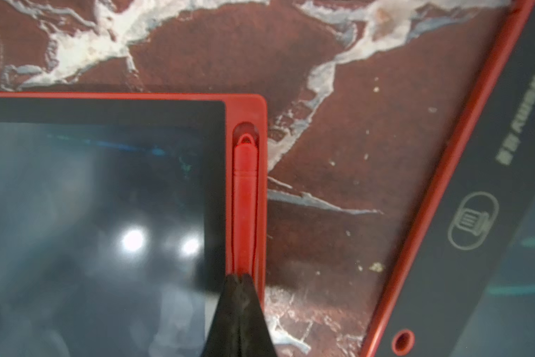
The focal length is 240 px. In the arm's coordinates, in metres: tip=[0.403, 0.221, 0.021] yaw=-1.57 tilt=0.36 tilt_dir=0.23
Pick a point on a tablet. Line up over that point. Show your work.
Tablet: at (51, 217)
Where the gripper would land: (238, 278)
Error right in the picture ≈ -0.083 m
Error up in the picture ≈ 0.022 m
Picture right, in the arm's axes = (cos(yaw), sin(yaw)) = (cos(-1.57), sin(-1.57)) = (0.001, -1.000)
Picture up, in the arm's axes = (-sin(yaw), cos(yaw)) = (1.000, 0.001)
Move = error right · picture right + error up · picture up = -0.083 · (0.001, -1.000) + 0.022 · (1.000, 0.001) = (0.022, 0.083) m
Target = tip + move = (0.403, 0.221) + (0.022, 0.083) = (0.425, 0.304) m
Distance to move = √(0.022² + 0.083²) = 0.086 m
Lined up before the move (within 0.02 m)? 0.086 ≥ 0.02, so no
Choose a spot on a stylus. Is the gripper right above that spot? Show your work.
Stylus: at (244, 195)
Where the gripper would land: (238, 278)
Error right in the picture ≈ 0.002 m
Error up in the picture ≈ 0.035 m
Picture right, in the arm's axes = (cos(yaw), sin(yaw)) = (cos(-1.57), sin(-1.57)) = (0.001, -1.000)
Picture up, in the arm's axes = (-sin(yaw), cos(yaw)) = (1.000, 0.001)
Move = error right · picture right + error up · picture up = 0.002 · (0.001, -1.000) + 0.035 · (1.000, 0.001) = (0.035, -0.002) m
Target = tip + move = (0.403, 0.221) + (0.035, -0.002) = (0.438, 0.219) m
Distance to move = √(0.035² + (-0.002)²) = 0.035 m
Lined up (within 0.02 m)? 0.035 ≥ 0.02, so no
